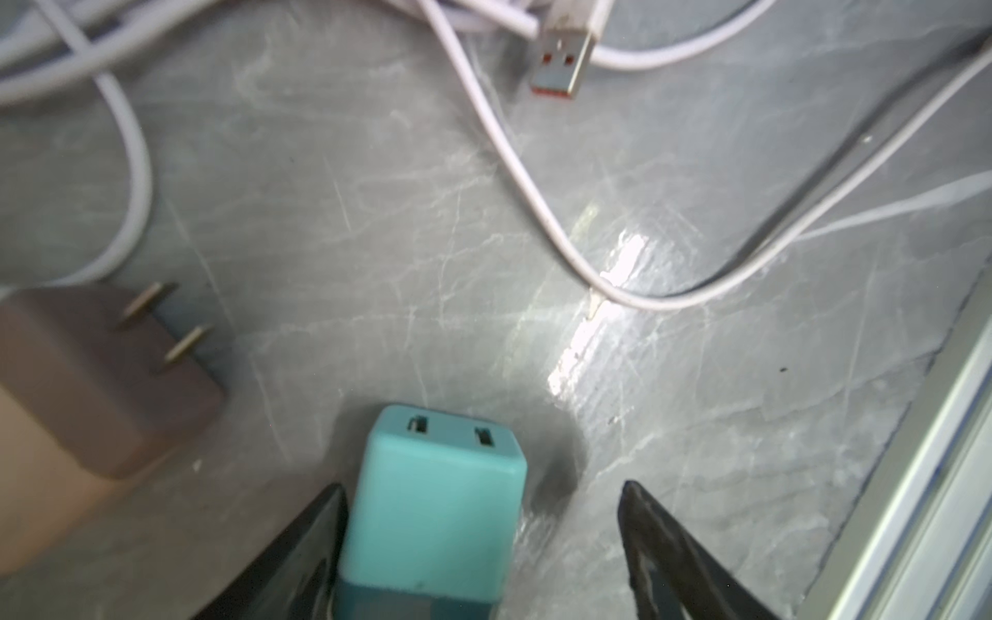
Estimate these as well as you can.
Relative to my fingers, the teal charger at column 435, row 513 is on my left.
